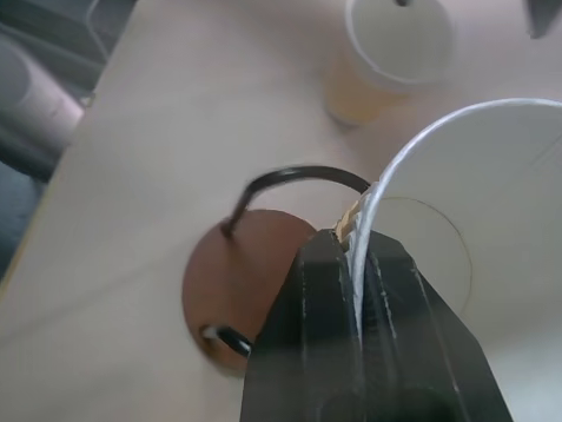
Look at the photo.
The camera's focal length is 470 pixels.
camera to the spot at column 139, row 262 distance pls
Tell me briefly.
Depth: 11.5 in.
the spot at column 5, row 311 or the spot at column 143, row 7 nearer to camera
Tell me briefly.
the spot at column 5, row 311
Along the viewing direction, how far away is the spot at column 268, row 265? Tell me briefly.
11.8 in or so.
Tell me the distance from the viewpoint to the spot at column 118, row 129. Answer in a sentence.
It's 12.0 in away.
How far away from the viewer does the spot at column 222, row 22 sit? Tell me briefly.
Around 13.4 in.
